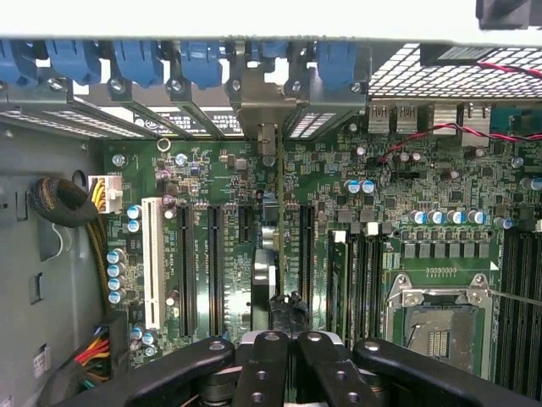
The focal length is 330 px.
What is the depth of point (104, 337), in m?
0.206
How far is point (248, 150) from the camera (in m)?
0.223
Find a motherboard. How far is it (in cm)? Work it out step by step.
Pixel: (390, 249)
Endpoints: (108, 236), (507, 251)
Size in the image = sqrt((507 - 108)^2 + (251 - 236)^2) = 399 px
Physical size: about 27.7 cm
Distance = focal length * physical size / size in the image = 330 * 27.7 / 399 = 22.9 cm
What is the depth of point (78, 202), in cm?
18.1
